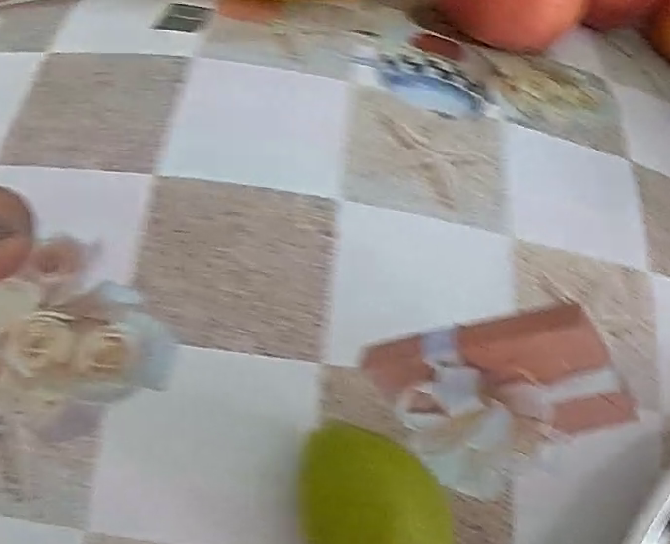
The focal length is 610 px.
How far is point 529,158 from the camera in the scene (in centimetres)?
24.5

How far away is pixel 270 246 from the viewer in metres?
0.203

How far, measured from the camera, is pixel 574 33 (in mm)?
306

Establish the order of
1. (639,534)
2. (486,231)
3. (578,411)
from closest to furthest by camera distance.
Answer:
(639,534)
(578,411)
(486,231)

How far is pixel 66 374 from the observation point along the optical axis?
174mm

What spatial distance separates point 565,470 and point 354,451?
8.3 cm

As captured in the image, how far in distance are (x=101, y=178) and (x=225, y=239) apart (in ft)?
0.174

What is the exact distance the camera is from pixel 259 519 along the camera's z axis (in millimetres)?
163

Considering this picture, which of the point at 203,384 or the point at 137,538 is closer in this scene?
the point at 137,538

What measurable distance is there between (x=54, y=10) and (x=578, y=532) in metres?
0.309

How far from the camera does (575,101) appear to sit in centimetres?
27.2

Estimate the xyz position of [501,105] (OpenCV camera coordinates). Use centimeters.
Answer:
(7.2, -7.6, 25.7)

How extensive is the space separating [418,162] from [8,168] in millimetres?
156

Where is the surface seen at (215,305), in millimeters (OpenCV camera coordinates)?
(-38, 10, 191)

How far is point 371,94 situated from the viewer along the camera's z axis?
0.244 m

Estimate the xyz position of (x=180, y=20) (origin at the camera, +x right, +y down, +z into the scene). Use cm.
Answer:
(-6.9, -11.5, 24.9)

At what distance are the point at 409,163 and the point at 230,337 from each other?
0.319 feet

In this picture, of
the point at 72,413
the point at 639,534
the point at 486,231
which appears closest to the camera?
the point at 639,534

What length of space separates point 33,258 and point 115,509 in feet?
0.293

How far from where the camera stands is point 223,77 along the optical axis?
235 millimetres

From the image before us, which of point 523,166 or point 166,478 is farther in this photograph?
point 523,166

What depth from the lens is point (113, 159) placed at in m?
0.210
